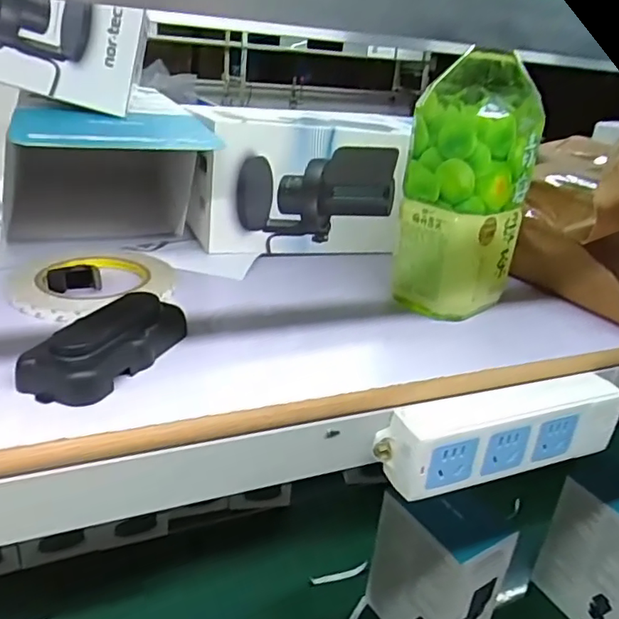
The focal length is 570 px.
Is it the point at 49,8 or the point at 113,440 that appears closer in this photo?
the point at 113,440

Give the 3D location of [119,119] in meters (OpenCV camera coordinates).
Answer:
(-0.156, -0.156, 0.466)

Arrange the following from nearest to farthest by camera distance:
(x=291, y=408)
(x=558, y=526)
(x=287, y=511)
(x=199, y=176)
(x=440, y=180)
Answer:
(x=291, y=408)
(x=440, y=180)
(x=199, y=176)
(x=558, y=526)
(x=287, y=511)

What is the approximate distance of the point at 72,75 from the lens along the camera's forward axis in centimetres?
44.9

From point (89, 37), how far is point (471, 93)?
0.961 ft

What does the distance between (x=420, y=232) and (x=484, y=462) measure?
0.168m

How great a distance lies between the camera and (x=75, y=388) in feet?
0.996

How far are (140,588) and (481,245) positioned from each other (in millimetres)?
953

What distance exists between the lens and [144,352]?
1.102 ft

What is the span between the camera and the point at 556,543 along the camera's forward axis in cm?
88.5

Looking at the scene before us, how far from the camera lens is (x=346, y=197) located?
20.86 inches

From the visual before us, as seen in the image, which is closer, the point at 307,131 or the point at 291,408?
the point at 291,408

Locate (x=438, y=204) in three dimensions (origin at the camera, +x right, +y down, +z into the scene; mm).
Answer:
(92, -75, 406)

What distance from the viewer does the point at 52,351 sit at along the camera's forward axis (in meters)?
0.306

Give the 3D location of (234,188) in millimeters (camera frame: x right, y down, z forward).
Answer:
(-65, -105, 490)

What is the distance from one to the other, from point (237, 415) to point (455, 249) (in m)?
0.203

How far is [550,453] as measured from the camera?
1.250ft

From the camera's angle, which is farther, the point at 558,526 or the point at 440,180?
the point at 558,526

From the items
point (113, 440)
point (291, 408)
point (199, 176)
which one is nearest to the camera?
point (113, 440)

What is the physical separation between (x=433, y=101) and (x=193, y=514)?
0.892 metres

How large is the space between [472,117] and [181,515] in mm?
914

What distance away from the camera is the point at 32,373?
302 millimetres

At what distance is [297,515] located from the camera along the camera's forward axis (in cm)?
103.0
